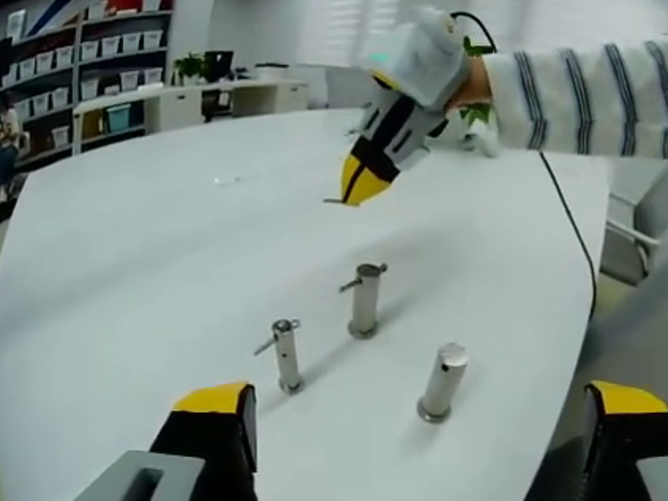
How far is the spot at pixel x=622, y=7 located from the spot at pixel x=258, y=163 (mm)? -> 2605
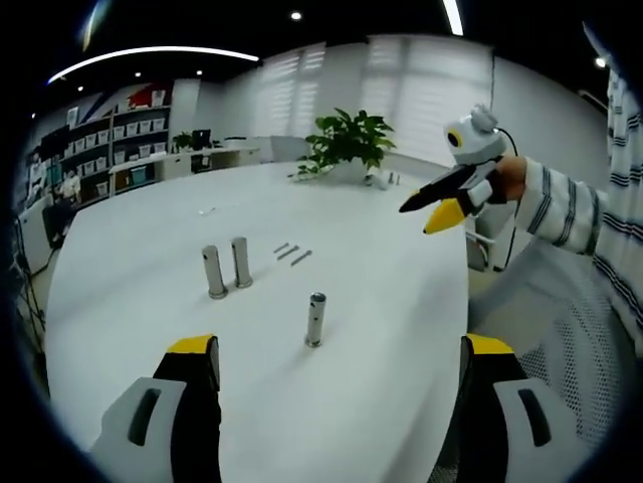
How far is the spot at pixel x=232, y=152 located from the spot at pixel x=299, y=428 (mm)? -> 3488
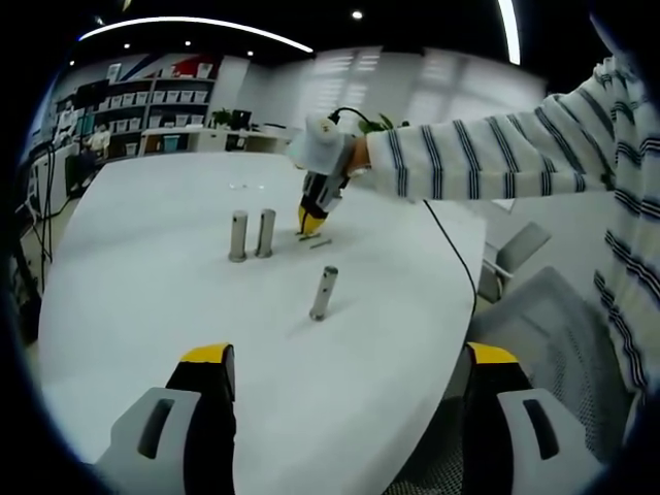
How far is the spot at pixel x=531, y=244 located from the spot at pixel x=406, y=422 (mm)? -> 1352
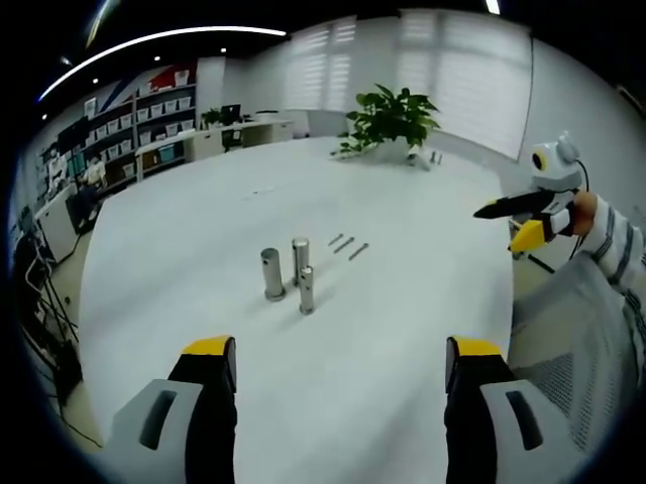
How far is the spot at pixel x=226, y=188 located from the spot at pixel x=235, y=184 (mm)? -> 34
